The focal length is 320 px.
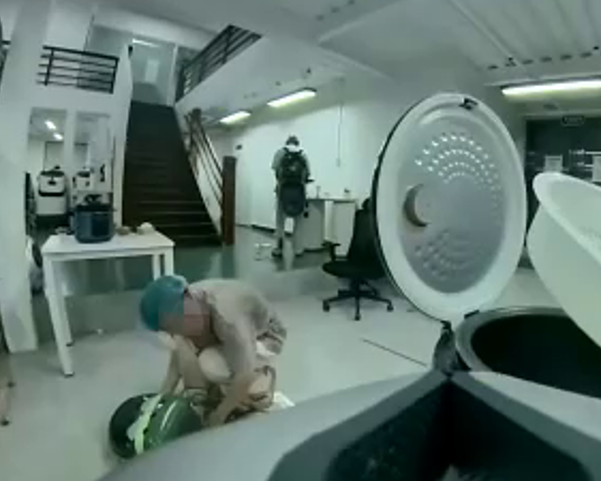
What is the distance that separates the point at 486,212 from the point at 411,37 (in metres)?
3.450

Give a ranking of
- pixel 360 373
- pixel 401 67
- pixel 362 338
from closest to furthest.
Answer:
1. pixel 360 373
2. pixel 362 338
3. pixel 401 67

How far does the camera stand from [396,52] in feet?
11.071

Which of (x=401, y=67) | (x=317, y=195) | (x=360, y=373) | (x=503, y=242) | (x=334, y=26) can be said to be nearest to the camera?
(x=503, y=242)

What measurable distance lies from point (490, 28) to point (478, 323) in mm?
3371

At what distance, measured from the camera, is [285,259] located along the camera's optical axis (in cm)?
429.6

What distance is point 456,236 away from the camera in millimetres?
340

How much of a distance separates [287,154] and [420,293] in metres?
3.793

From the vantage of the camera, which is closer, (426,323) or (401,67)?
(426,323)

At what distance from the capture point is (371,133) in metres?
4.075

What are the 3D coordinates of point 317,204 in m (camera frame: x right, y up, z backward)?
(0.222, 0.496, -4.559)

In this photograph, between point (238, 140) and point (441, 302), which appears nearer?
point (441, 302)

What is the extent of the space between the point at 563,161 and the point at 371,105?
3.084 meters

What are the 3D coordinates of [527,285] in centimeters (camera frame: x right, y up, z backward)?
(280.4, -64.8, -341.9)

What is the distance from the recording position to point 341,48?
3282 millimetres

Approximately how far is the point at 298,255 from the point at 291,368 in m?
2.431

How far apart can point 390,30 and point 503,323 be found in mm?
3478

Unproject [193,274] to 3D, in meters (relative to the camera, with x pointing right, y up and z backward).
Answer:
(-1.164, -0.368, -3.767)

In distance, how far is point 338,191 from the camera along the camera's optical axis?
15.144 feet

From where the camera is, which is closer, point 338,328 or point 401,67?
point 338,328

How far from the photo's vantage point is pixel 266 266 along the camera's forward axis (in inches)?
162.88

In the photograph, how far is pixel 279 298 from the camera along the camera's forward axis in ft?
11.121

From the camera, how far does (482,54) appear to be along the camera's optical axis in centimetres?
293.1
